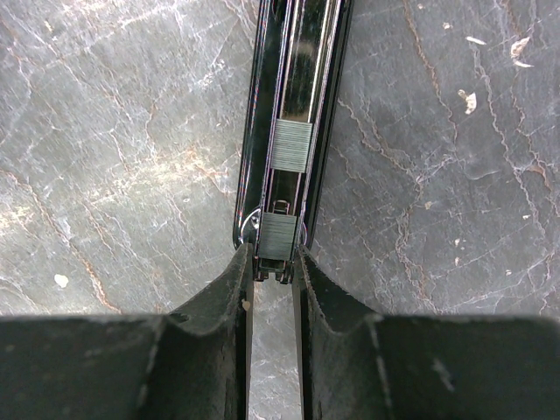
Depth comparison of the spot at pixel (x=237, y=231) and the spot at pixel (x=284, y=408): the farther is the spot at pixel (x=284, y=408).
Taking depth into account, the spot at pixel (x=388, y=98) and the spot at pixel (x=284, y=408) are 7.1 inches apart.
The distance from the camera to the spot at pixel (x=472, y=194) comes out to 6.1 inches.
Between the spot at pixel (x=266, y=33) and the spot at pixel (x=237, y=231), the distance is 3.1 inches.
